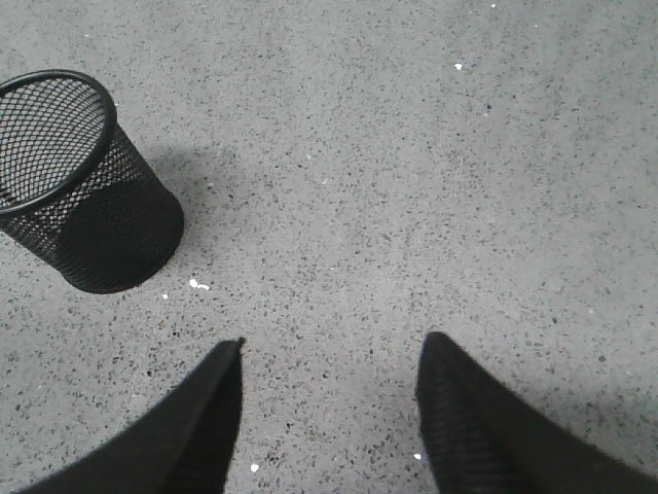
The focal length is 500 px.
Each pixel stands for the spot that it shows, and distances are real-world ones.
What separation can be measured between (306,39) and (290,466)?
0.304m

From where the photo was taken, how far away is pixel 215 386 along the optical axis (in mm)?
91

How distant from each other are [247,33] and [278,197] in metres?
0.164

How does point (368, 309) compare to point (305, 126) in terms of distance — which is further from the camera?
point (305, 126)

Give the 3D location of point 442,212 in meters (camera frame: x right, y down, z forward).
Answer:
(0.066, -0.014, 0.303)

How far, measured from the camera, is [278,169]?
334 millimetres

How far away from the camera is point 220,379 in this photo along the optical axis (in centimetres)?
9.4

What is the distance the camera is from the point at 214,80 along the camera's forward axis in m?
0.384

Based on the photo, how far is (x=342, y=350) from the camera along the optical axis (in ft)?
0.882

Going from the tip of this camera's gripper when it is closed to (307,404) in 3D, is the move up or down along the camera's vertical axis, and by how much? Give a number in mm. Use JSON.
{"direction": "down", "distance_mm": 54}

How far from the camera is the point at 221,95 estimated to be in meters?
0.376

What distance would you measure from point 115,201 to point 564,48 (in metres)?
0.312

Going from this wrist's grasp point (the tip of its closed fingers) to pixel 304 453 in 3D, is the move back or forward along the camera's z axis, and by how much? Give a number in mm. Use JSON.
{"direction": "forward", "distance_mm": 128}

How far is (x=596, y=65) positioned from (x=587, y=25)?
1.61 inches

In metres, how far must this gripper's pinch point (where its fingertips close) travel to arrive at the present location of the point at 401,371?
0.151

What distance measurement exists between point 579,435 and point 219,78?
0.327 meters

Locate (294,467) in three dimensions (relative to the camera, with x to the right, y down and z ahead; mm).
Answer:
(-18, 111, 243)

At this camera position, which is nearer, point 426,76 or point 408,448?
point 408,448

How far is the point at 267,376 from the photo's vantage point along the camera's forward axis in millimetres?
267

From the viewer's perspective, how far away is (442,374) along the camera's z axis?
99mm

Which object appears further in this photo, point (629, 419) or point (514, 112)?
point (514, 112)

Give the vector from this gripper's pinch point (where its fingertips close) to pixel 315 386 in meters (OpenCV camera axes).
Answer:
(-0.010, 0.046, 0.144)

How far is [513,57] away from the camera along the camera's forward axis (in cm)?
35.9

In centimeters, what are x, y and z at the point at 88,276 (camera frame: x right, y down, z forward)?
(-13.7, 2.3, 28.5)

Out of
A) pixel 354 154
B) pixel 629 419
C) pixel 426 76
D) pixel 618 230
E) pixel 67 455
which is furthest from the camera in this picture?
pixel 426 76

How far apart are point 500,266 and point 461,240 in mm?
26

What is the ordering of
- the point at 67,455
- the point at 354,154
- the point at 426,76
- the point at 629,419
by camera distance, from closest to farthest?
1. the point at 629,419
2. the point at 67,455
3. the point at 354,154
4. the point at 426,76
